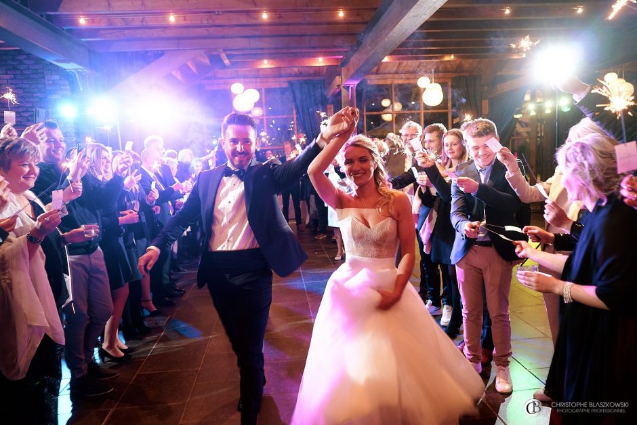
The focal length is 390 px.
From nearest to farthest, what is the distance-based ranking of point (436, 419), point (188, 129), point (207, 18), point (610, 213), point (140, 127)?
point (610, 213), point (436, 419), point (207, 18), point (140, 127), point (188, 129)

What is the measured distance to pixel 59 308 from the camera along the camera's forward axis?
2.31 meters

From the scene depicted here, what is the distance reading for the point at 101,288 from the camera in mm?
3018

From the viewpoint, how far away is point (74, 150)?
3254 millimetres

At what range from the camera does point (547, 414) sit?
2.36 meters

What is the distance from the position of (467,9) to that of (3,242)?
261 inches

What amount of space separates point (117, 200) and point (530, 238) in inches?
127

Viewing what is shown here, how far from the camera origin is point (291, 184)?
2314 millimetres

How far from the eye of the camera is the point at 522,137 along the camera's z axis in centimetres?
1201

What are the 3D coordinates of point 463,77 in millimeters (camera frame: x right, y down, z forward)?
(4453, -4131, 11836)

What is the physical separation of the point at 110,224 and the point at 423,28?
6.14 m

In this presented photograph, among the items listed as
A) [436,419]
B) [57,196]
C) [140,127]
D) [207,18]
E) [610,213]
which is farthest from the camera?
[140,127]

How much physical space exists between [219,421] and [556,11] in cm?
735

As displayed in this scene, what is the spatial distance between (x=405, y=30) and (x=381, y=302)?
4.01 metres

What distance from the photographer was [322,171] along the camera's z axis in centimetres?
211

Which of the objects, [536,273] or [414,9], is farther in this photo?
[414,9]

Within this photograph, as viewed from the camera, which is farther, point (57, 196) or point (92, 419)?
point (92, 419)

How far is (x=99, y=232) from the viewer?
9.82 feet

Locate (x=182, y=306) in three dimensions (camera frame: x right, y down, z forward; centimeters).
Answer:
(-165, 114, 469)

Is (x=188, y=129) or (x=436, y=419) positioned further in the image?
(x=188, y=129)

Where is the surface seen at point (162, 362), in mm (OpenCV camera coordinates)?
(-1326, 1277, 3279)

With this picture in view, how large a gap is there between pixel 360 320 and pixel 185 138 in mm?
10867

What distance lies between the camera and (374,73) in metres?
11.6
